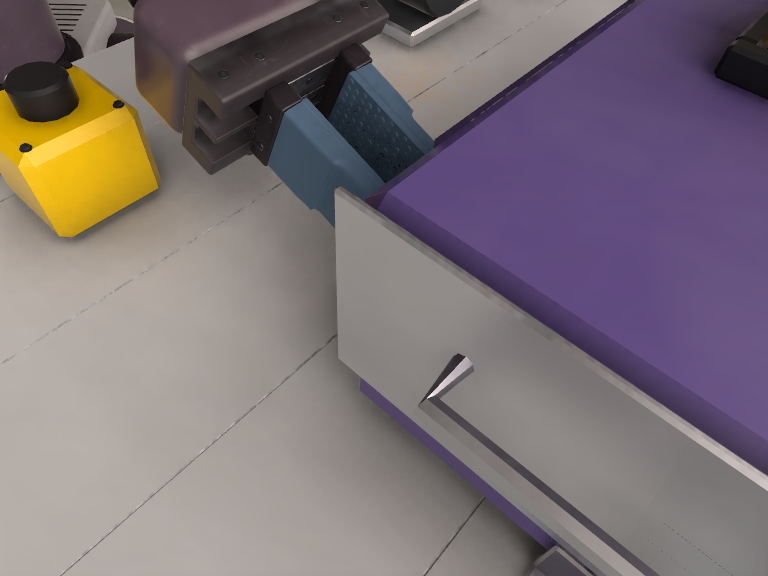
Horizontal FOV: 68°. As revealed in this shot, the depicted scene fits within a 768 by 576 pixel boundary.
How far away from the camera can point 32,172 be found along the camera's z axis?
252mm

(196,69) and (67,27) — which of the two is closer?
(196,69)

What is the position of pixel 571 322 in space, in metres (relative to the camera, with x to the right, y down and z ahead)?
(0.043, 0.008, 0.130)

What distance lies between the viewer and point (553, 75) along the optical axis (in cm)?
19.0

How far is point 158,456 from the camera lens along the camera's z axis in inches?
8.88

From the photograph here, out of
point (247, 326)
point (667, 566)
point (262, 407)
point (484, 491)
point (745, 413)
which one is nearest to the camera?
point (745, 413)

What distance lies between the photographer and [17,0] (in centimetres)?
71.3

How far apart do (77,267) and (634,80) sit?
26.0 cm

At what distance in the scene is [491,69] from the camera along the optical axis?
0.408m

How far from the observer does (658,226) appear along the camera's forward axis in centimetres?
14.9

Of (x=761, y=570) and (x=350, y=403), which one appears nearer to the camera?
(x=761, y=570)

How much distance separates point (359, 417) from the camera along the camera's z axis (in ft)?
0.787

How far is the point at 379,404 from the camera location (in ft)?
0.736

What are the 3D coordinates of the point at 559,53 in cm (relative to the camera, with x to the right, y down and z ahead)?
(6.6, -8.8, 21.2)

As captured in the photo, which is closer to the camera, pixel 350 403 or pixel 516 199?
pixel 516 199

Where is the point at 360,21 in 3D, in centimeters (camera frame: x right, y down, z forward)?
(-1.0, -11.5, 24.4)

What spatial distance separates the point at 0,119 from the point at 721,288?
11.70 inches

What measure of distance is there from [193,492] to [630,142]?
19.8cm

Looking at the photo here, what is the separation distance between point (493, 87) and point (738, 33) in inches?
7.65

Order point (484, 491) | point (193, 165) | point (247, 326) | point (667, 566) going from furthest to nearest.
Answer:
point (193, 165) > point (247, 326) > point (484, 491) > point (667, 566)

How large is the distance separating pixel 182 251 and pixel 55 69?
0.100m

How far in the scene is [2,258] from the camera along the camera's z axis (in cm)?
28.1

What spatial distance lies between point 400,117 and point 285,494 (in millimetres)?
161
